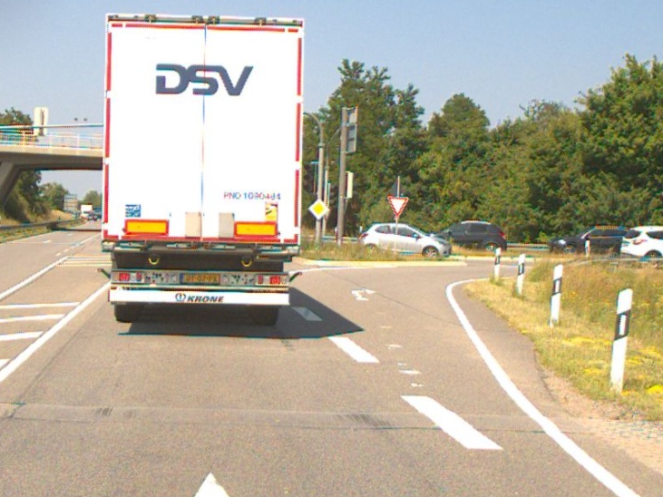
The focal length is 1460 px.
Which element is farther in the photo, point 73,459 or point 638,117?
point 638,117

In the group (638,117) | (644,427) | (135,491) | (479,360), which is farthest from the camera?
(638,117)

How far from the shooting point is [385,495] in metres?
8.45

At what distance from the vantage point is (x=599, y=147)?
8025cm

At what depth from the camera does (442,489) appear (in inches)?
336

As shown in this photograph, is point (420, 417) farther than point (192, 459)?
Yes

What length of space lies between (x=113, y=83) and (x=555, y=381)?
6856 millimetres

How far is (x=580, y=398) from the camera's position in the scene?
14088mm

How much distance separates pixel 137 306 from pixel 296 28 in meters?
4.82

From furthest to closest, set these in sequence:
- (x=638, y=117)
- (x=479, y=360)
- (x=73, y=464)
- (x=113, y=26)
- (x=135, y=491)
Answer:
1. (x=638, y=117)
2. (x=113, y=26)
3. (x=479, y=360)
4. (x=73, y=464)
5. (x=135, y=491)

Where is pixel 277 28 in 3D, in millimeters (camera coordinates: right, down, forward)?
(-699, -2668, 18586)

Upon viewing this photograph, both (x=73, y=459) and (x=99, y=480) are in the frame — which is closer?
(x=99, y=480)

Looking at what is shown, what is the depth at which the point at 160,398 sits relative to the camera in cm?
1248

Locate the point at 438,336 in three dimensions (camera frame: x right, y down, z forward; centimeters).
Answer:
(145, 115, 2017)

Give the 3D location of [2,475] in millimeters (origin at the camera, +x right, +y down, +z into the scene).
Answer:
(-1929, 1270, 8498)

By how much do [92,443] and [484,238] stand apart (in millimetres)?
62975

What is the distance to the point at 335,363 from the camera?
16.0 m

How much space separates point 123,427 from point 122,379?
10.8 ft

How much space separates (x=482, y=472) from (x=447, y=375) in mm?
5989

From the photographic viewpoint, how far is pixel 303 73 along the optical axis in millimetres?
18702

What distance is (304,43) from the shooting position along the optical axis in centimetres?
1869

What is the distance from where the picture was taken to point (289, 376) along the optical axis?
14.7m

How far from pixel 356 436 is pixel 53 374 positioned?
4459mm
